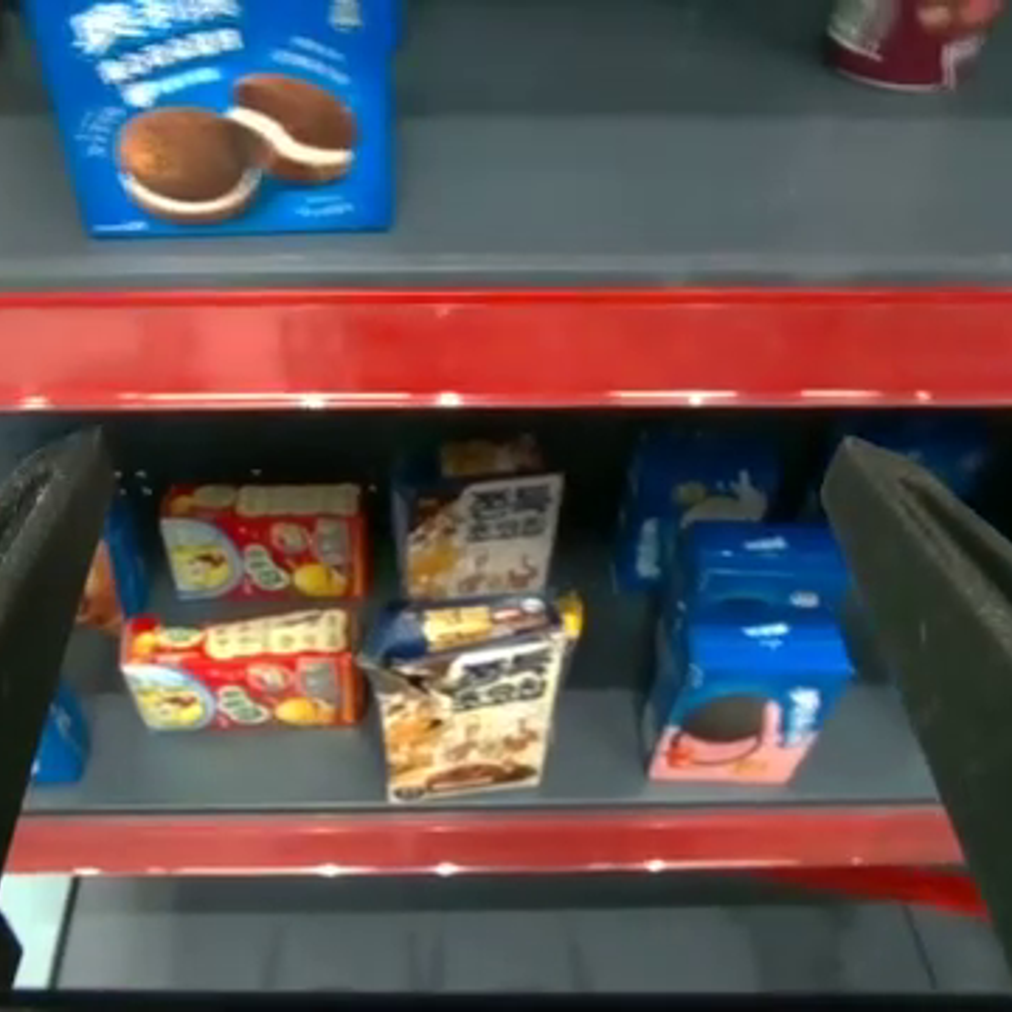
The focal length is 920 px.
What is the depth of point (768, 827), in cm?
58.0
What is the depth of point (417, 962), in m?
0.850
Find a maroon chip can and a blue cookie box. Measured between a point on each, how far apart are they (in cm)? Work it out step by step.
Maroon chip can: pixel (892, 60), depth: about 38.2 cm
Blue cookie box: pixel (319, 40), depth: about 27.1 cm
Offset across the image: about 24.1 cm
Depth offset = 38.2 - 27.1 = 11.1 cm
Straight-line distance = sqrt(offset across the image^2 + depth offset^2) = sqrt(24.1^2 + 11.1^2) = 26.5 cm
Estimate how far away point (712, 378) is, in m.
0.311
